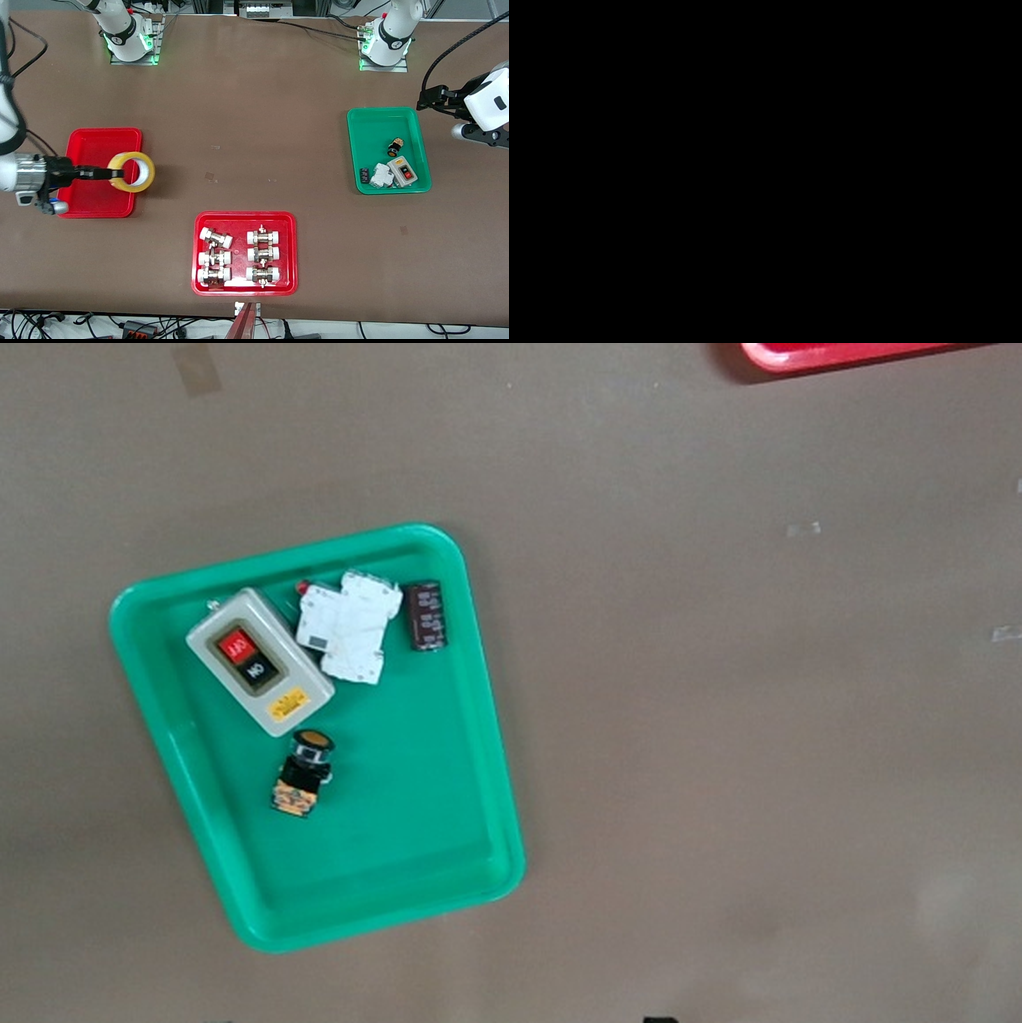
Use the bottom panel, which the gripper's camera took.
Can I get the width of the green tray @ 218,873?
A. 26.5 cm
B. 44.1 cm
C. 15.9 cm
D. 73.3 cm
A
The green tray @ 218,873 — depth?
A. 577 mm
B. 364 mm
A
